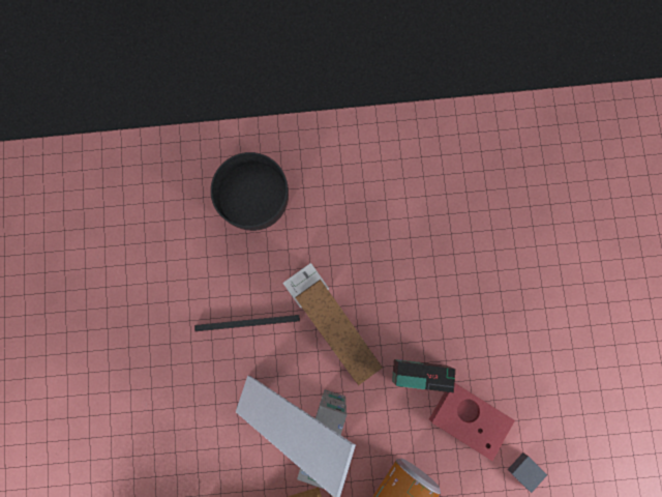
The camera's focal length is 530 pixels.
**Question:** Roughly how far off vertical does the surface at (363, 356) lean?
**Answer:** ~72 deg

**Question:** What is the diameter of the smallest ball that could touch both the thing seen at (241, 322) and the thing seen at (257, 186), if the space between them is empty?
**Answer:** ~4.8 in

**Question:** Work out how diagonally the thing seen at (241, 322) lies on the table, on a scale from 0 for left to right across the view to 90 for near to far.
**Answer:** ~6 deg

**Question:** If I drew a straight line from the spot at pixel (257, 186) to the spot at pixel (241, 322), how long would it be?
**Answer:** ~7.6 in

